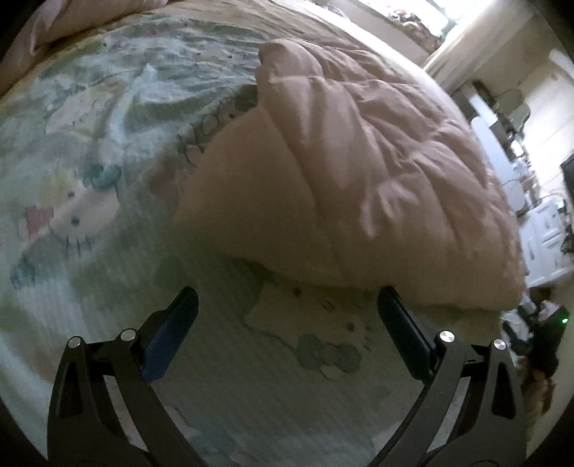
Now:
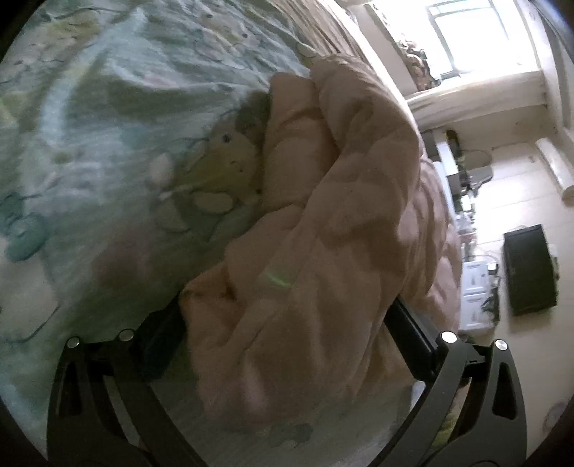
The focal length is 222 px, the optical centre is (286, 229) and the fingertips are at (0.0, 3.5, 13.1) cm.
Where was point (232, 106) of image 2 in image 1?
[228, 95]
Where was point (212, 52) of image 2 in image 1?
[209, 74]
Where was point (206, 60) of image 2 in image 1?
[207, 80]
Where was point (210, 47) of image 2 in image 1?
[207, 72]
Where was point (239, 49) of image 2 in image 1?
[228, 66]
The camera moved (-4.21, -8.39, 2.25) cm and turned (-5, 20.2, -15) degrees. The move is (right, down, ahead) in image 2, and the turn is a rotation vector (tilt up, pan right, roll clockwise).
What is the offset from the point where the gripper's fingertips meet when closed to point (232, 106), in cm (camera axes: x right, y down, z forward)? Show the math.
In image 1: (228, 95)
Lens distortion: too large to triangulate
Depth by eye ≈ 13.0 cm
Right of the camera ≈ -3.6 cm
Down from the camera ≈ -8.3 cm
From the fingertips = (right, down, depth) - fingertips = (-3.6, -8.3, 13.0) - (0.0, 3.5, 13.1) = (-3.6, -11.8, -0.1) cm
Is that point where the fingertips would close? no
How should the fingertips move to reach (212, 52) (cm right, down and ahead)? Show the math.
In image 1: (209, 74)
Lens distortion: too large to triangulate
Depth by eye ≈ 13.3 cm
Right of the camera ≈ -6.1 cm
Down from the camera ≈ -14.7 cm
From the fingertips = (right, down, depth) - fingertips = (-6.1, -14.7, 13.3) - (0.0, 3.5, 13.1) = (-6.1, -18.2, 0.2) cm
Is that point where the fingertips would close? no
